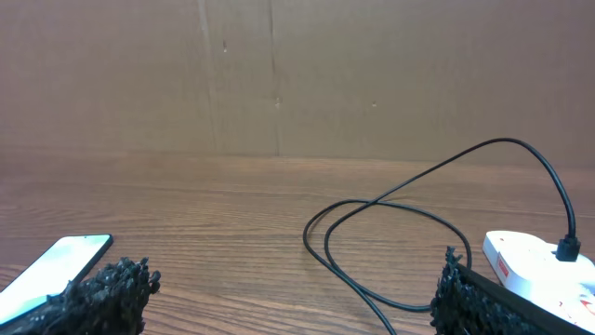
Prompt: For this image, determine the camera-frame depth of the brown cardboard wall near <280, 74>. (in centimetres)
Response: Depth: 59.7 cm.

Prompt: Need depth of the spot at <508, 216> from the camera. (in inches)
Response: It's roughly 16.7 in from the lens.

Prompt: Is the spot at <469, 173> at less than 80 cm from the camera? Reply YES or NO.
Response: YES

